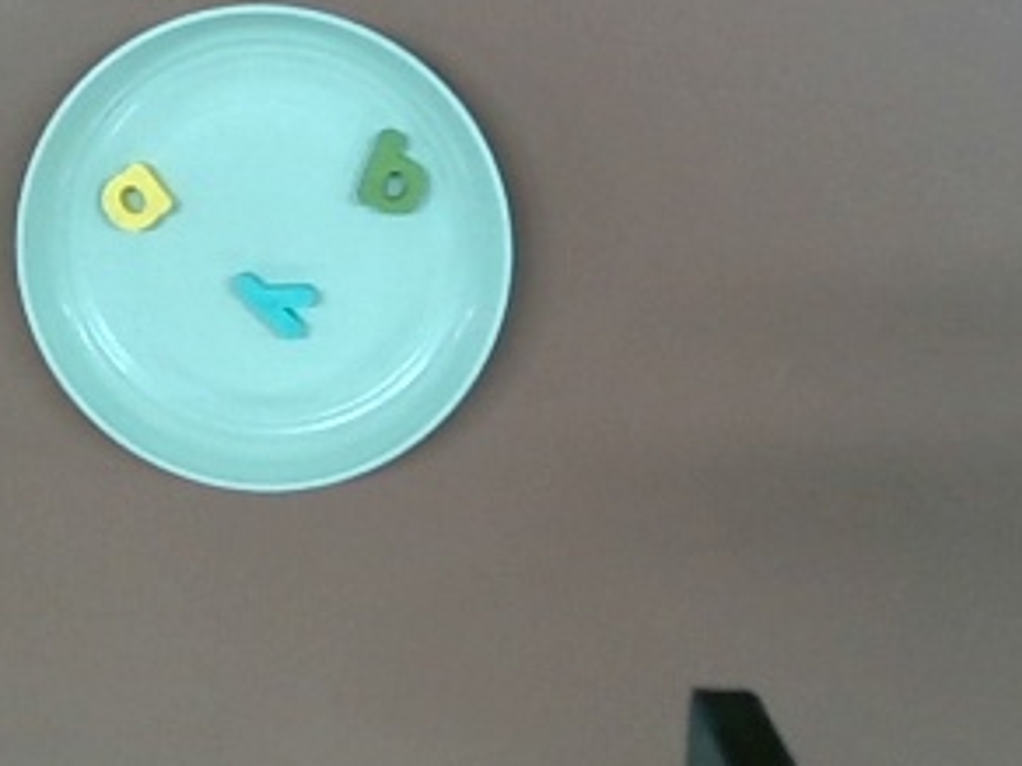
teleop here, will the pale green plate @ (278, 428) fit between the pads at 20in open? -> yes
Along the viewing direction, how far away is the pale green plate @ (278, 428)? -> 22.5in
